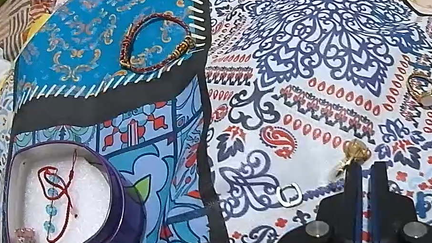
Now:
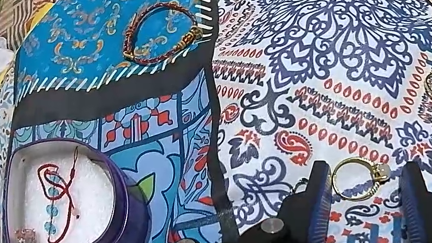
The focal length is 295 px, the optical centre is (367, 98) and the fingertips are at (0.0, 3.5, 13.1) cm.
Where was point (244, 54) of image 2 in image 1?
[235, 60]
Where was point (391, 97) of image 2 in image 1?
[373, 95]
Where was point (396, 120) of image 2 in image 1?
[379, 117]
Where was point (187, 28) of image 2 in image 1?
[181, 38]
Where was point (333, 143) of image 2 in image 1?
[317, 138]
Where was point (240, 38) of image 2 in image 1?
[231, 46]
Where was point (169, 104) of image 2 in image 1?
[165, 109]
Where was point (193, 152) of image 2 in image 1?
[185, 151]
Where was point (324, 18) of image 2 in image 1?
[309, 23]
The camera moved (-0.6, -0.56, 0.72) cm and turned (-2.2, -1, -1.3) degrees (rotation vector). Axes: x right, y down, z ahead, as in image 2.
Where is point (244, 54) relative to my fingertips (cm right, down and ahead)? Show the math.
Same point in image 1: (235, 60)
Lens distortion: too large to triangulate
Depth by eye: about 15.2 cm
Right of the camera: about -6.8 cm
Down from the camera: about -2.4 cm
Offset = (right, down, depth) - fingertips = (-6.8, -2.4, 15.2) - (0.0, 3.5, 13.1) = (-6.8, -5.9, 2.1) cm
If I closed now, would that point be between the fingertips? no
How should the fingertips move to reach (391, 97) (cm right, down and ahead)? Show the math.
Same point in image 1: (373, 95)
Lens distortion: too large to triangulate
Depth by eye: about 14.4 cm
Right of the camera = (x - centre x) * depth / focal length = (391 - 367) * 14.4 / 295 = 1.2 cm
Down from the camera = (y - centre y) * depth / focal length = (97 - 98) * 14.4 / 295 = 0.0 cm
Offset = (right, down, depth) - fingertips = (1.2, 0.0, 14.4) - (0.0, 3.5, 13.1) = (1.2, -3.5, 1.3) cm
If I closed now, would that point be between the fingertips? no
